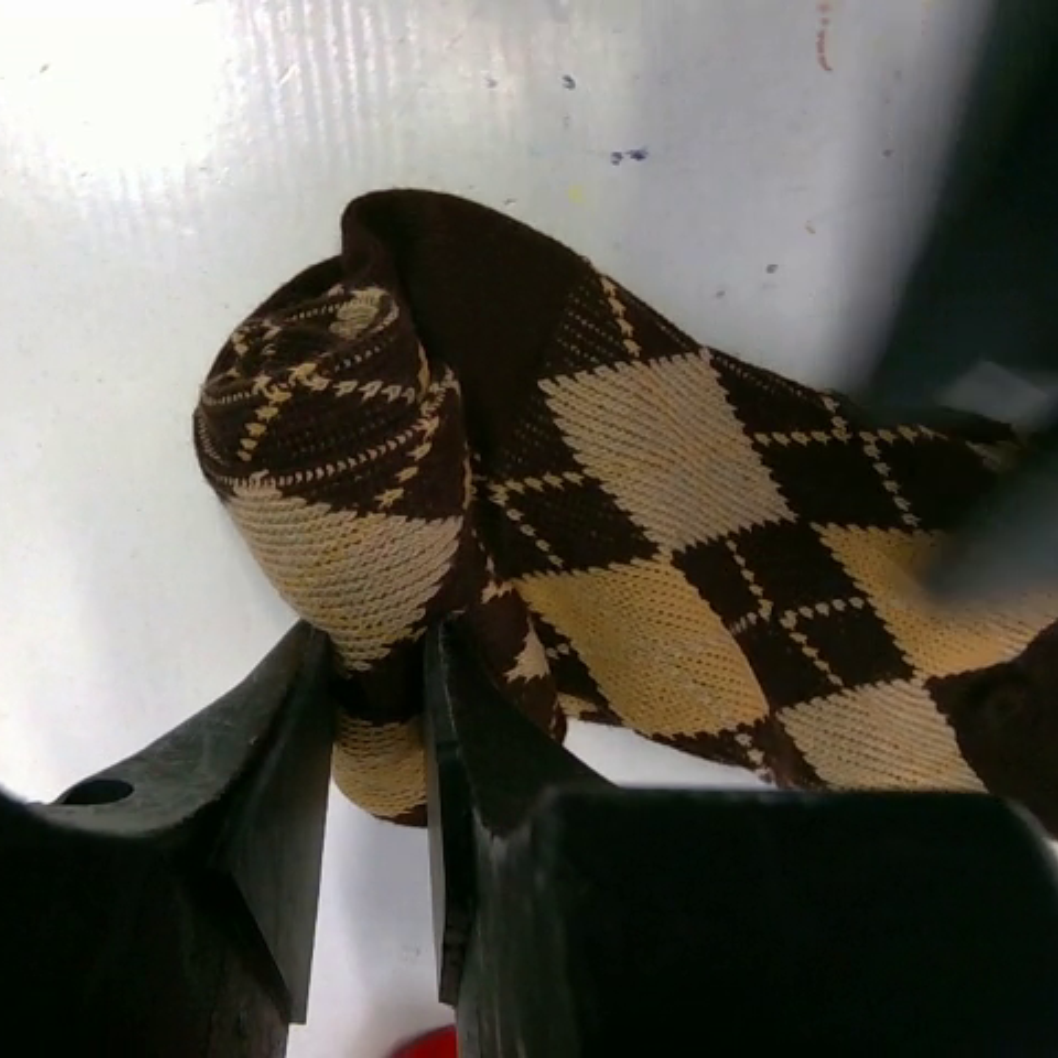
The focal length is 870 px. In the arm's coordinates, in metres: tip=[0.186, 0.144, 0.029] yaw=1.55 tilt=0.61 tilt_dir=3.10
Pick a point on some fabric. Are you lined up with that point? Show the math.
Fabric: at (673, 541)
Spot straight below the gripper: (379, 632)
Gap right in the image: about 0.051 m
Gap up in the image: about 0.014 m
Image right, in the arm's axes = (cos(yaw), sin(yaw)) = (cos(1.55), sin(1.55)) = (0.021, 1.000)
Image up, in the arm's axes = (-sin(yaw), cos(yaw)) = (-1.000, 0.021)
Move = gap right * image right + gap up * image up = 0.051 * (0.021, 1.000) + 0.014 * (-1.000, 0.021) = (-0.013, 0.051) m
Goal = tip + move = (0.186, 0.144) + (-0.013, 0.051) = (0.173, 0.195) m
Length of the move = sqrt((-0.013)^2 + 0.051^2) = 0.053 m
Lined up (within 0.02 m)? 0.053 >= 0.02, so no
